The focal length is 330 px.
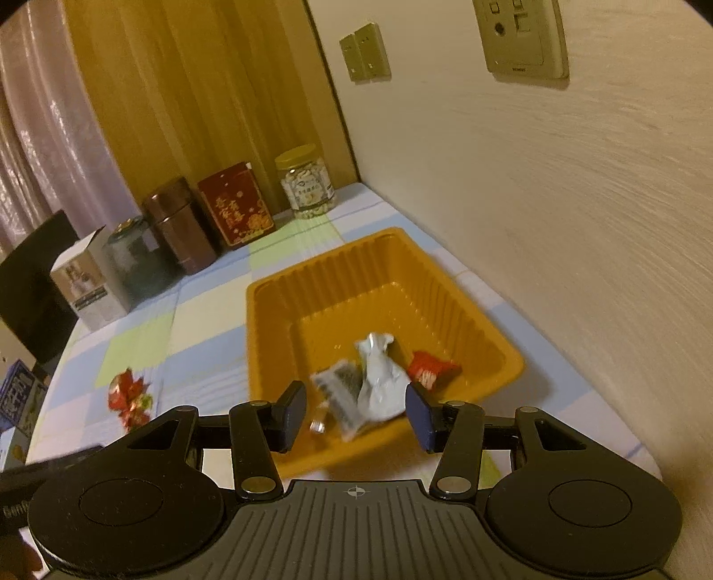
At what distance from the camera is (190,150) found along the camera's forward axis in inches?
23.35

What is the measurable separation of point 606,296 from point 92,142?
180.6 centimetres

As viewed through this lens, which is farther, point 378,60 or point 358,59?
point 358,59

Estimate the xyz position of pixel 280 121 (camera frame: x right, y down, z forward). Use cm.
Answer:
(-15.8, -40.3, 62.5)

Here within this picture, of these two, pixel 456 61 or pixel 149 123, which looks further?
pixel 149 123

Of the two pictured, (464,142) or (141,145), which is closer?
(464,142)

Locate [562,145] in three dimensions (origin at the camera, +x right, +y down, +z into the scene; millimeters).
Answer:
(149, -118, 185)

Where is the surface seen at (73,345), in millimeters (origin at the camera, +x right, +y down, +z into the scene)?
(-684, 89, 595)

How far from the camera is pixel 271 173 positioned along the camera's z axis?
0.685 m

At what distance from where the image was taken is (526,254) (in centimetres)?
29.1

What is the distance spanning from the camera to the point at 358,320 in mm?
407

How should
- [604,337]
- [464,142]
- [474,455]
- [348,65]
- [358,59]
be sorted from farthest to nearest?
[348,65] > [358,59] > [464,142] > [604,337] > [474,455]

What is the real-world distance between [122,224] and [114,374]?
32.0 centimetres

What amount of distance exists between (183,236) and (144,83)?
0.357 metres

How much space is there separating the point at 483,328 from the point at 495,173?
150 mm

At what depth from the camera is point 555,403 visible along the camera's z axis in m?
0.252

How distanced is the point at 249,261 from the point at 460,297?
442mm

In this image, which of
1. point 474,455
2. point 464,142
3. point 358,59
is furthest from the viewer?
point 358,59

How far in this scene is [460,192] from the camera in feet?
1.193

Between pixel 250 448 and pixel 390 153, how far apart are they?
539 millimetres

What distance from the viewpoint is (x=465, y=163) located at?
12.80 inches

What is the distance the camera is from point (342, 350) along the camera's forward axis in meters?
0.377

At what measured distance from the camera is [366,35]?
1.156ft
